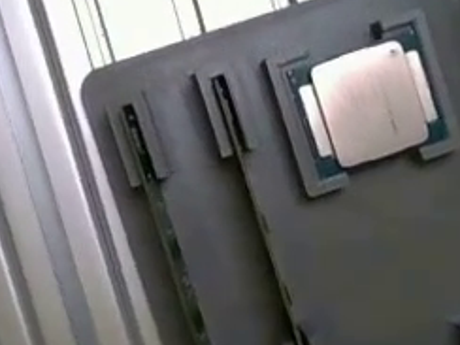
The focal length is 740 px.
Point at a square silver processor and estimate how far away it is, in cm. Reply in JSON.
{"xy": [370, 89], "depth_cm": 29.0}
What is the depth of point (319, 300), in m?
0.306
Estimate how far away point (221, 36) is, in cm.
30.6
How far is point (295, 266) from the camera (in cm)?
30.6
